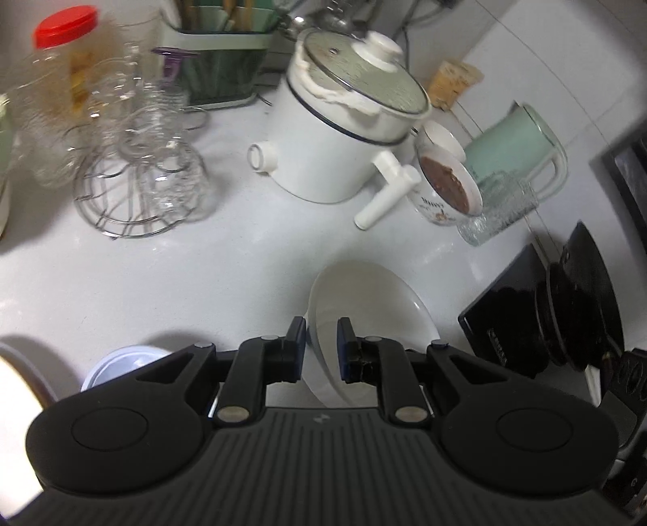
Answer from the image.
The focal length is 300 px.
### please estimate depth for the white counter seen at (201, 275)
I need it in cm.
About 29.7 cm from the camera.

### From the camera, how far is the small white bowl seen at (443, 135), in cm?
Depth: 57.1 cm.

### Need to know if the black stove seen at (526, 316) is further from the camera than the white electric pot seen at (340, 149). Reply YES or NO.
YES

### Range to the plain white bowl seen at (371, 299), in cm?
I'd estimate 20.4 cm.

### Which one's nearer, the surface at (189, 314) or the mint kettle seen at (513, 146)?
The surface at (189, 314) is the nearer one.

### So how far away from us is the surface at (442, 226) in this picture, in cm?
Its depth is about 51.4 cm.

